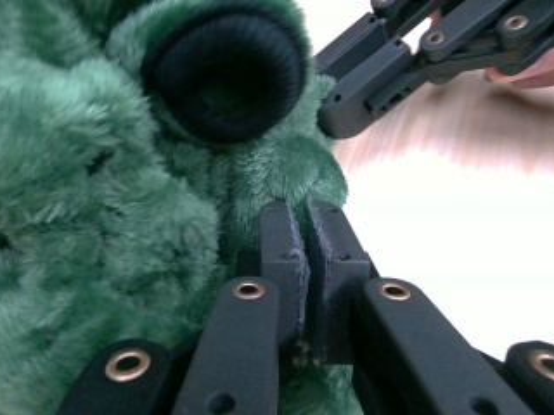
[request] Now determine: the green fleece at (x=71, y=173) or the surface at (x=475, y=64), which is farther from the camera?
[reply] the surface at (x=475, y=64)
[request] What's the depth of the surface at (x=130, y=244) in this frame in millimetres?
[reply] 90 millimeters
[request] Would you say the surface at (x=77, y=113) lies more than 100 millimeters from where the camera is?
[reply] no
